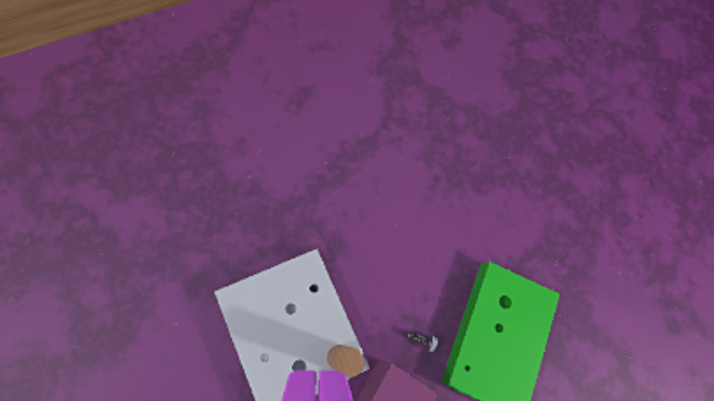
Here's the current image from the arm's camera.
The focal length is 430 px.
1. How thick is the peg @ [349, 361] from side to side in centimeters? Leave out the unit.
1.9
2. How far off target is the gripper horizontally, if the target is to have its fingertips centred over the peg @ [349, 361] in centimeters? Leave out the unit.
3.8
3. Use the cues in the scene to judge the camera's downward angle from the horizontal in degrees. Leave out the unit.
70
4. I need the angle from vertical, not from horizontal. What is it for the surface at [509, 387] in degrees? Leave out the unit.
90
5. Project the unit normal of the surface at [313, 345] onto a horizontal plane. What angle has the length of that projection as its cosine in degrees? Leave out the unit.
90
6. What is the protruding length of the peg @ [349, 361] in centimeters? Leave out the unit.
4.3
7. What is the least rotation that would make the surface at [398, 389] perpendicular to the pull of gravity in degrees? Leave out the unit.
0
